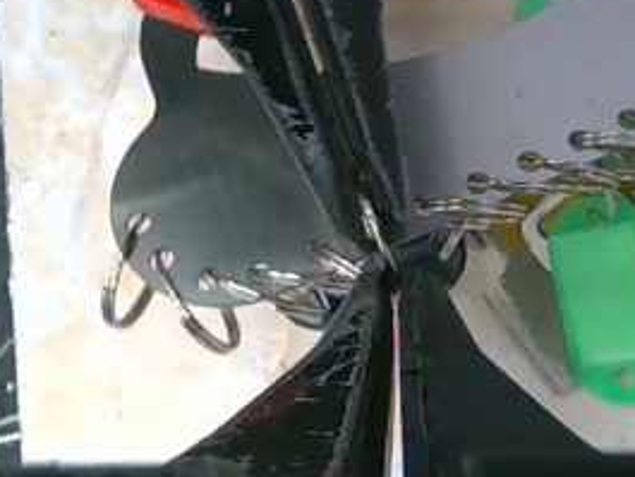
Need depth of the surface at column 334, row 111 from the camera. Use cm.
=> 13.6 centimeters.
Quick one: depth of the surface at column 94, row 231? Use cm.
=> 22.5 centimeters from the camera.
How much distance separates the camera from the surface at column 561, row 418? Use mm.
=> The camera is 210 millimeters from the surface at column 561, row 418.
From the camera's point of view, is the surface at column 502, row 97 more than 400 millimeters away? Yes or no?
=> no
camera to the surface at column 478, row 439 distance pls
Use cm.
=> I'd estimate 8.2 centimeters.
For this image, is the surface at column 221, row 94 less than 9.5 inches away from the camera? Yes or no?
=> yes
